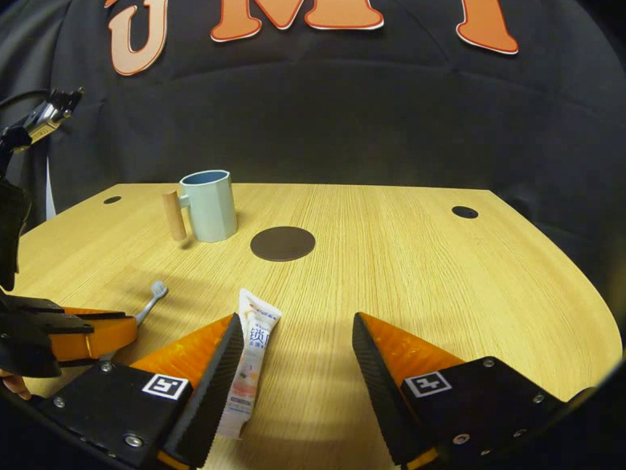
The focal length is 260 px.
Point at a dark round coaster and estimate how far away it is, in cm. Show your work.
Pixel: (281, 243)
Edge pixels: (251, 243), (314, 243)
Size in pixels = 314 − 251 = 63 px
Real size ≈ 8.8 cm
Distance from the camera = focal length × real size ÷ size in pixels = 260 × 8.8 ÷ 63 = 36.3 cm
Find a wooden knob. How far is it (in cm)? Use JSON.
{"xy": [171, 200], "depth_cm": 30.7}
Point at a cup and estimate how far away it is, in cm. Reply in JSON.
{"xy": [206, 199], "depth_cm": 33.5}
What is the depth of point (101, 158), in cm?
68.1
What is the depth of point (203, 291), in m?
0.266
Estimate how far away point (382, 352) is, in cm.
9.1
